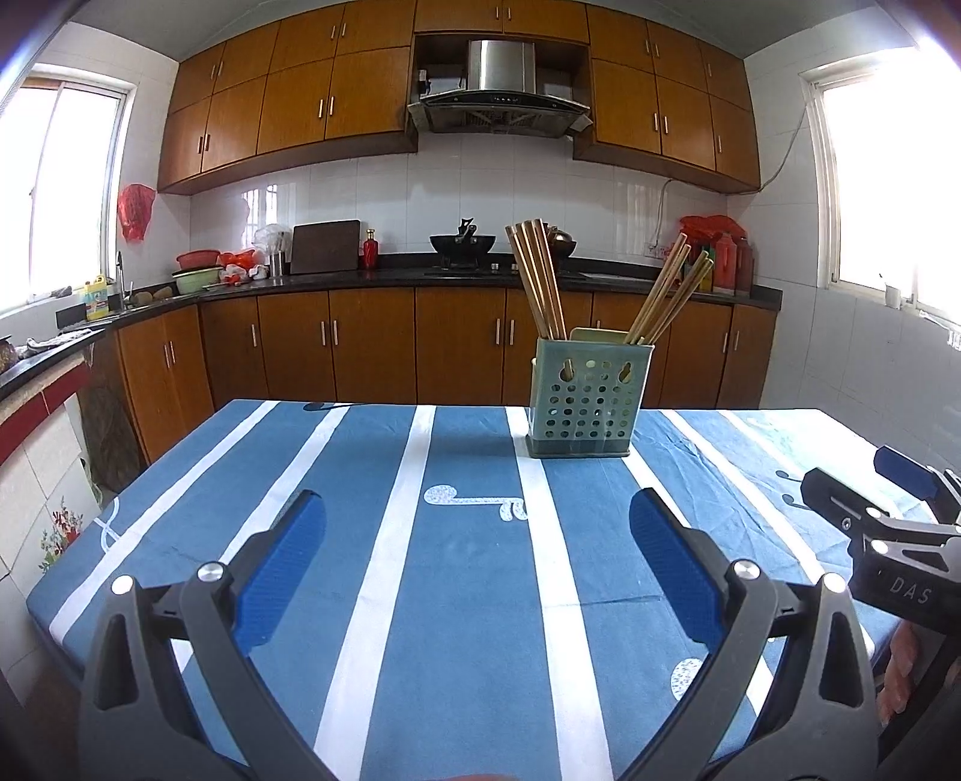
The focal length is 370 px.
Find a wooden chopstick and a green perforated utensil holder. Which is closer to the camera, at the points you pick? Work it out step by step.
Wooden chopstick: pixel (706, 264), depth ≈ 31.8 cm
Green perforated utensil holder: pixel (588, 381), depth ≈ 39.8 cm
Compare the depths: 31.8 < 39.8
Answer: wooden chopstick
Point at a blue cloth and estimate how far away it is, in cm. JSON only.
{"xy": [465, 698], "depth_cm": 16.2}
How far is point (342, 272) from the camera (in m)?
1.859
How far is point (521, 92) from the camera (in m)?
1.258
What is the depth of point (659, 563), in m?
0.087
